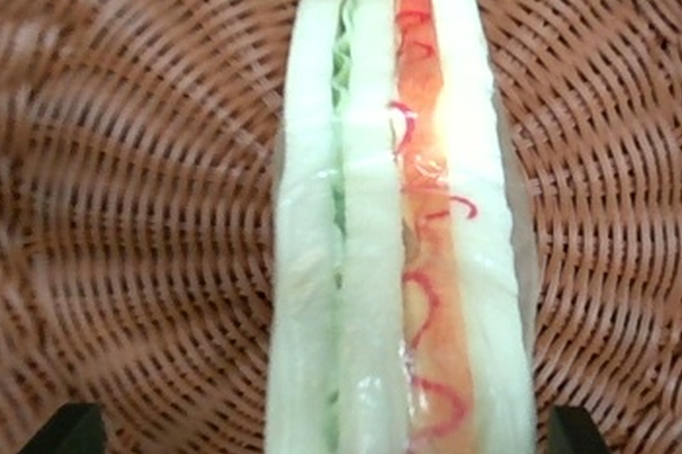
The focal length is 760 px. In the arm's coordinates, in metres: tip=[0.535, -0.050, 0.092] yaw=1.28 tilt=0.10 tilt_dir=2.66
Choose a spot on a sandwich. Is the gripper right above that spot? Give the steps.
Sandwich: at (394, 283)
Spot straight below the gripper: (331, 417)
Gap right in the picture ≈ 0.013 m
Gap up in the picture ≈ 0.034 m
Picture right, in the arm's axes = (cos(yaw), sin(yaw)) = (cos(1.28), sin(1.28)) = (0.287, 0.958)
Picture up, in the arm's axes = (-sin(yaw), cos(yaw)) = (-0.958, 0.287)
Move = gap right × picture right + gap up × picture up = 0.013 × (0.287, 0.958) + 0.034 × (-0.958, 0.287) = (-0.029, 0.022) m
Goal = tip + move = (0.535, -0.050) + (-0.029, 0.022) = (0.506, -0.028) m
Length of the move = √((-0.029)² + 0.022²) = 0.036 m
Lined up (within 0.02 m)? 0.036 ≥ 0.02, so no
